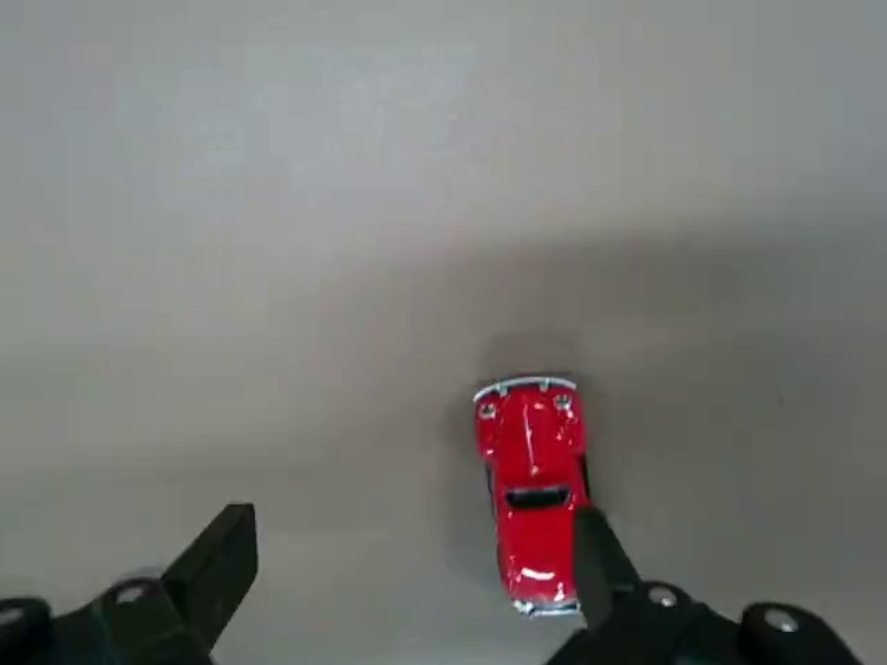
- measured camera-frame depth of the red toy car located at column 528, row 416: 21.7 centimeters.
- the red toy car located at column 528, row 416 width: 4.0 centimeters.
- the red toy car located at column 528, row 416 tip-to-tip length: 10.6 centimeters.
